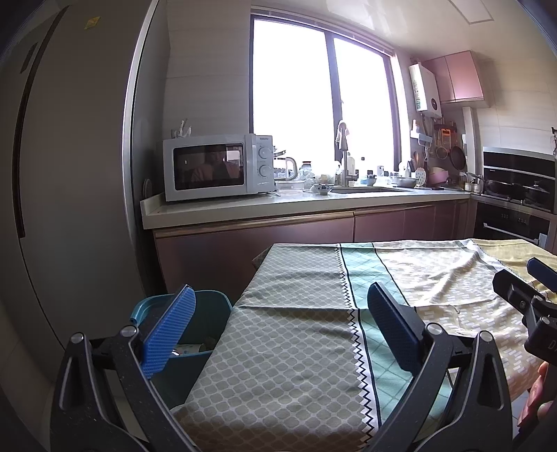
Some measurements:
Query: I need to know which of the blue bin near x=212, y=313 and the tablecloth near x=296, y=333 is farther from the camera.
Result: The blue bin.
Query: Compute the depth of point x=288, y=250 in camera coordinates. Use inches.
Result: 19.8 in.
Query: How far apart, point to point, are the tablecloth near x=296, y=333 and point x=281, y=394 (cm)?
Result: 8.8 cm.
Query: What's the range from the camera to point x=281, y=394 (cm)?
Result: 14.7 cm.
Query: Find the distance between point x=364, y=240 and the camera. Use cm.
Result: 85.6 cm.
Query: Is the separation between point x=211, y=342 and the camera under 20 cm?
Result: No.
